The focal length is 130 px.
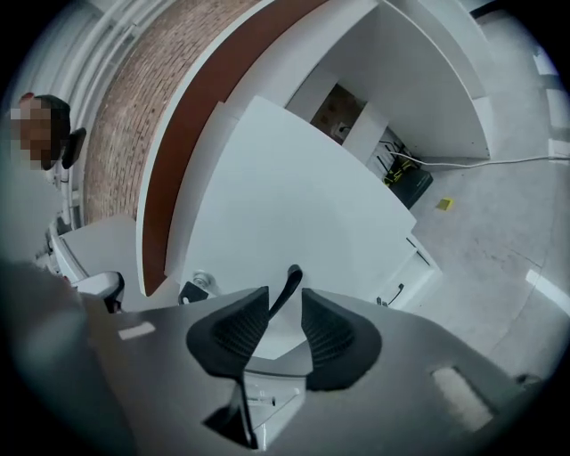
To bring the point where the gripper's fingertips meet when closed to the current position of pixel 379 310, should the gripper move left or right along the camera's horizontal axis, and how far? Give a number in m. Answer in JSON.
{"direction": "right", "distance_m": 0.060}

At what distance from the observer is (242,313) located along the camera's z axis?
72mm

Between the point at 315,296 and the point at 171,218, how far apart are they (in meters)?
0.225

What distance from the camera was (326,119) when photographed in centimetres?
61.0

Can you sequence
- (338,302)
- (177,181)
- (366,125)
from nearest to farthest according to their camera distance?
1. (338,302)
2. (177,181)
3. (366,125)

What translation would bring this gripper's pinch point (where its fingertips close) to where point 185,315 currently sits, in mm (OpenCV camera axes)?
(-44, -5, -54)

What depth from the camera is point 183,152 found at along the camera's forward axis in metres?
0.134

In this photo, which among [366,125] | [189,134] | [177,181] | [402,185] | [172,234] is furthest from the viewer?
[402,185]

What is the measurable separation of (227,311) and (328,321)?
0.060 meters

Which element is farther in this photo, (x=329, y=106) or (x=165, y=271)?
(x=329, y=106)

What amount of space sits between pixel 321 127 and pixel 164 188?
76.3 cm

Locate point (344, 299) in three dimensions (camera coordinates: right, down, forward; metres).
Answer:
(0.040, 0.051, 0.079)

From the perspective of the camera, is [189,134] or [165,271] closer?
[189,134]

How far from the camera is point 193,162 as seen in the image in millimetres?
154

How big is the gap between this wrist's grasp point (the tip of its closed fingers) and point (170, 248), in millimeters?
211

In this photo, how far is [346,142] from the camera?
541mm

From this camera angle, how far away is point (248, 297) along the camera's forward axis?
0.288 feet

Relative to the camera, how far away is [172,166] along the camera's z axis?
127 mm

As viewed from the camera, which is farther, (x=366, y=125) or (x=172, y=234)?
(x=366, y=125)

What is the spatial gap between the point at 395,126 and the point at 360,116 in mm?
212

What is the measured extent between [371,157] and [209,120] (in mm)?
773

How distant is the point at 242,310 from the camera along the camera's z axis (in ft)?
0.236

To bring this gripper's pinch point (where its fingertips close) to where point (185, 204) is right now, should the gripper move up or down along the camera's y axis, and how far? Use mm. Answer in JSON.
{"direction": "up", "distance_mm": 80}

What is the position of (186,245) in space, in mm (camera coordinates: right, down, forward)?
(-163, 38, 194)

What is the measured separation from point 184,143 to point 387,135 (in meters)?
0.902

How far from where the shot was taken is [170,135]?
0.099m

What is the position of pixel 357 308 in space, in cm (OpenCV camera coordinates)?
(4.2, 5.0, 6.5)
